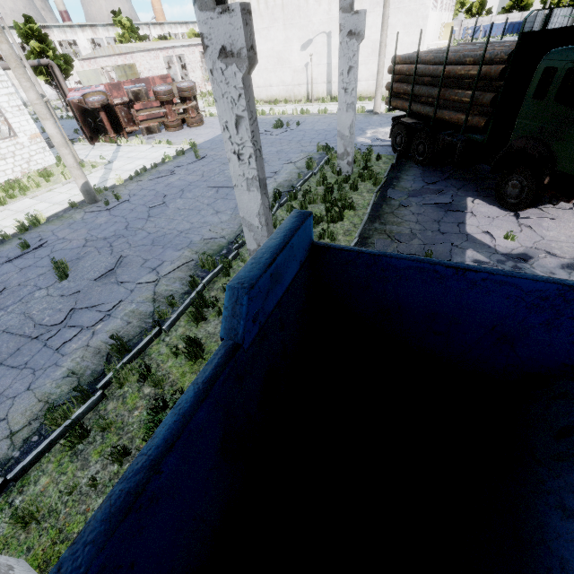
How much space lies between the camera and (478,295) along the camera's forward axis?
2.28m

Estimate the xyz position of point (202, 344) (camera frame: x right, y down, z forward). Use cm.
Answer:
(-163, 111, 550)

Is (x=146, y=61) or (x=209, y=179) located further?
(x=146, y=61)

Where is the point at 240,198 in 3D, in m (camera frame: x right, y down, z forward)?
(-0.94, -1.80, 5.86)

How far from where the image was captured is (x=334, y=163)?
11.7 meters

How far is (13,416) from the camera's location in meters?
4.95

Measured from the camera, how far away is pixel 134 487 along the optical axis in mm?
1313

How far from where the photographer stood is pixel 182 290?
7.12 meters

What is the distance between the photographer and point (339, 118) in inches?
415

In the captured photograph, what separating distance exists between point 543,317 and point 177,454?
2677 millimetres

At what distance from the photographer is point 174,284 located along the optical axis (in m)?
7.32

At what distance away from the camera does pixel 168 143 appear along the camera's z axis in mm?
18312

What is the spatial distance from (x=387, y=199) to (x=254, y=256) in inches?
351

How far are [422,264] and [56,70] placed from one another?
4986 centimetres

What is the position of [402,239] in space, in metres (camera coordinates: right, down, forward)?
(3.12, -1.27, 7.77)

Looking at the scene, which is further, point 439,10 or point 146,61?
point 146,61

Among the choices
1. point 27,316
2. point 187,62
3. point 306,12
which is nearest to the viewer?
point 27,316

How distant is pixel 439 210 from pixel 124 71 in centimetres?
3768

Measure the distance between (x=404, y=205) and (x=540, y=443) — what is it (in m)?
8.14

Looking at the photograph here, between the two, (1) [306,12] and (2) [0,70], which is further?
(1) [306,12]

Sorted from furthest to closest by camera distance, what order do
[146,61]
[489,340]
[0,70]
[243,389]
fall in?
1. [146,61]
2. [0,70]
3. [489,340]
4. [243,389]

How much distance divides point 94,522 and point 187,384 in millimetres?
4046

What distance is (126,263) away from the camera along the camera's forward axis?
8312mm
